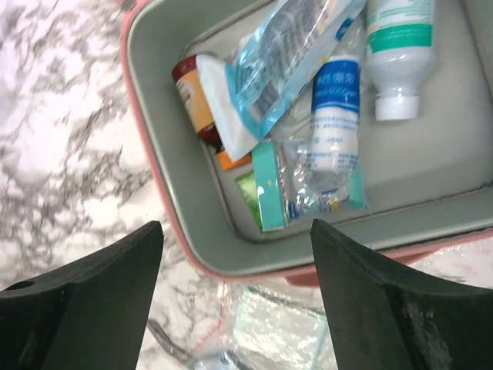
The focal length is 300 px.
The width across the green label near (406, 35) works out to 1.4 centimetres.
